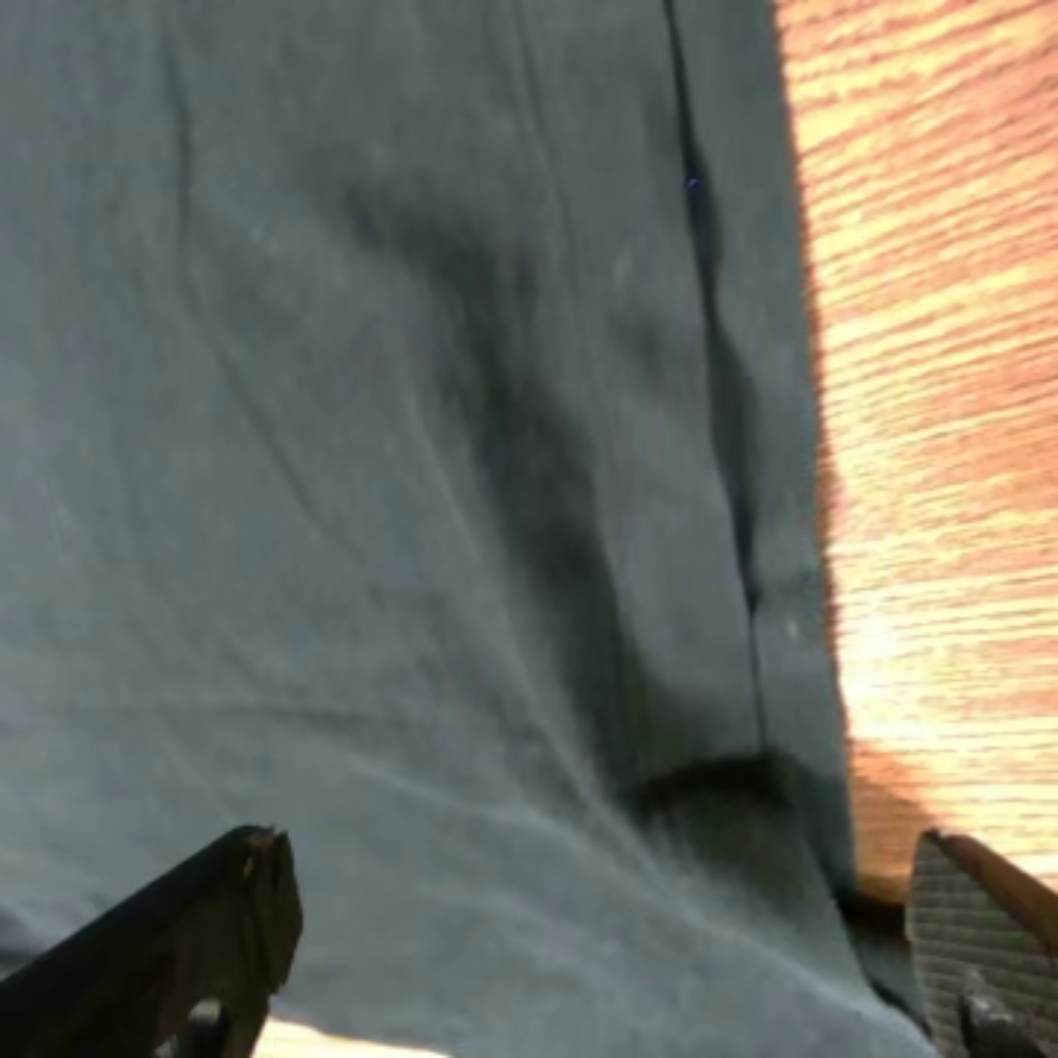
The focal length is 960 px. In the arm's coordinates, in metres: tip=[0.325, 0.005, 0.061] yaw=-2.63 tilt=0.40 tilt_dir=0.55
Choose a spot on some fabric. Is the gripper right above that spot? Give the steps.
Fabric: at (242, 386)
Spot straight below the gripper: (779, 565)
Error right in the image ≈ -0.110 m
Error up in the image ≈ 0.016 m
Image right, in the arm's axes = (cos(yaw), sin(yaw)) = (cos(-2.63), sin(-2.63)) = (-0.872, -0.490)
Image up, in the arm's axes = (-sin(yaw), cos(yaw)) = (0.490, -0.872)
Move = error right · image right + error up · image up = -0.110 · (-0.872, -0.490) + 0.016 · (0.490, -0.872) = (0.104, 0.040) m
Target = tip + move = (0.325, 0.005) + (0.104, 0.040) = (0.429, 0.045) m
Distance to move = √(0.104² + 0.040²) = 0.111 m
Lined up (within 0.02 m)? 0.111 ≥ 0.02, so no
